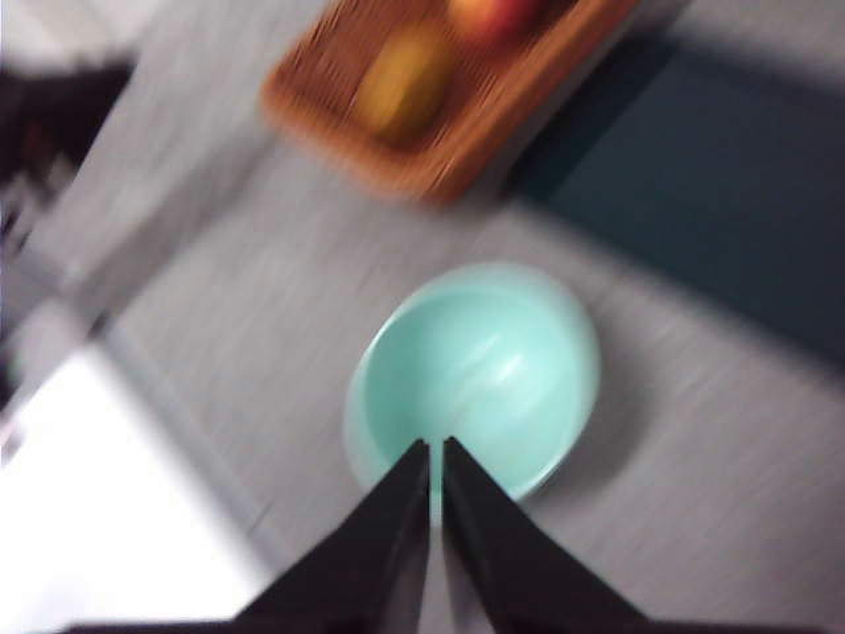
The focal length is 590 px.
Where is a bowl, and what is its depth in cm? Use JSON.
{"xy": [485, 359], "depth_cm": 34.8}
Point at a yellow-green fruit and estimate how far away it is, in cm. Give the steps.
Pixel: (403, 91)
Opposite edges: (374, 60), (441, 104)
Apparent size = √((441 − 374)² + (104 − 60)²) = 80 px
Real size ≈ 5.5 cm
Depth = focal length × real size ÷ apparent size = 590 × 5.5 ÷ 80 = 40.6 cm
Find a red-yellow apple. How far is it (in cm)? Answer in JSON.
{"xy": [482, 20], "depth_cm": 41.9}
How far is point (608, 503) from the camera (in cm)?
29.8
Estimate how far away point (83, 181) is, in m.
0.577
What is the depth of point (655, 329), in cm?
33.2
